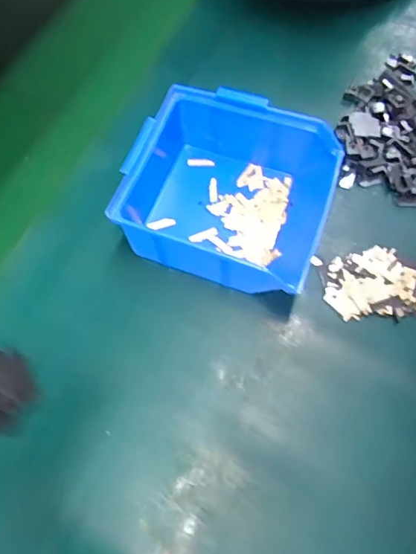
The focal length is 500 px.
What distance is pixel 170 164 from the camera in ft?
1.343

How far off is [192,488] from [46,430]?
10.3 centimetres

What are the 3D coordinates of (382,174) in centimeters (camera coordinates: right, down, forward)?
(13.8, -8.2, 39.5)

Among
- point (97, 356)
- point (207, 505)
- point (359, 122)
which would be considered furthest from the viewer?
point (359, 122)

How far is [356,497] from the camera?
0.328m

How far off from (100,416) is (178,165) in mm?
203

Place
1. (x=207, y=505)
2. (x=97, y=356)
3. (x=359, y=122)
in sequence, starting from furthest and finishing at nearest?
(x=359, y=122)
(x=97, y=356)
(x=207, y=505)

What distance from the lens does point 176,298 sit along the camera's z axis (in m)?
0.371

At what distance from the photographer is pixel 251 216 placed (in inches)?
15.23

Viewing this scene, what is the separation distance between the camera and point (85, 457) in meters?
0.339

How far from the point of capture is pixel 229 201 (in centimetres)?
39.3

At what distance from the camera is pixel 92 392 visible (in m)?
0.351

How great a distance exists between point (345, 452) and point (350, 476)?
14 millimetres

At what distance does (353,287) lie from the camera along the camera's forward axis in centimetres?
36.3

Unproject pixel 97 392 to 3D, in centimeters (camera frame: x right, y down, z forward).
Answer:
(-7.6, 7.8, 35.1)

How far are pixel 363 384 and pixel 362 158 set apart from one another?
17.3cm

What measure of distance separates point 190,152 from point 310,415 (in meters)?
0.223

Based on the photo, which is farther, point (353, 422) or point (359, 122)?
point (359, 122)

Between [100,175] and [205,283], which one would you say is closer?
[205,283]

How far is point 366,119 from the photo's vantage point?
1.350 feet

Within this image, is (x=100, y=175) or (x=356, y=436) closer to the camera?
(x=356, y=436)

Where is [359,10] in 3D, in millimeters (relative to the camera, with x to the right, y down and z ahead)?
(146, -257, 464)

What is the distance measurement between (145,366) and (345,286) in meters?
0.153
